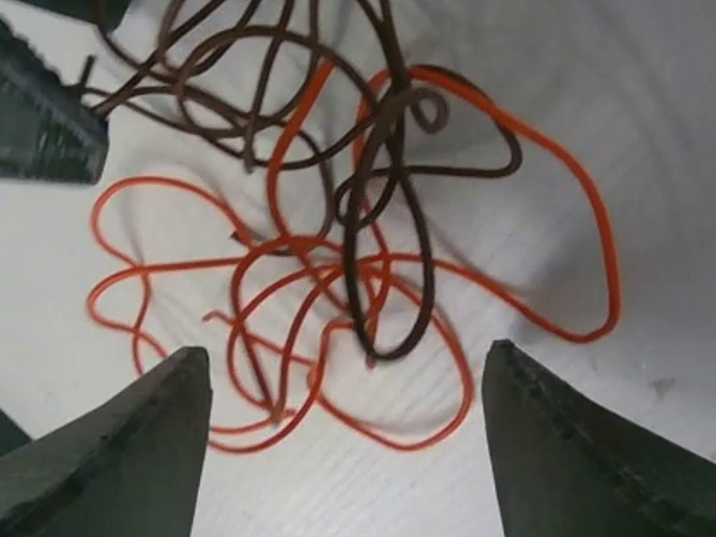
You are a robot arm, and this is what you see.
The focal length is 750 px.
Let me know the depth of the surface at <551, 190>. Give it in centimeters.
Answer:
13.2
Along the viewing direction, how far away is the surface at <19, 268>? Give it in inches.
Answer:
9.5
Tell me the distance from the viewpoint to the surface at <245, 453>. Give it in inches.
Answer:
9.0
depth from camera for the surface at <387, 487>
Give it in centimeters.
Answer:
20.2
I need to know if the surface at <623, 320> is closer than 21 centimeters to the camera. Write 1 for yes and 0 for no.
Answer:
1
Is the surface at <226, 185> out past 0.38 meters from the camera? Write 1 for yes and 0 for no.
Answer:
0
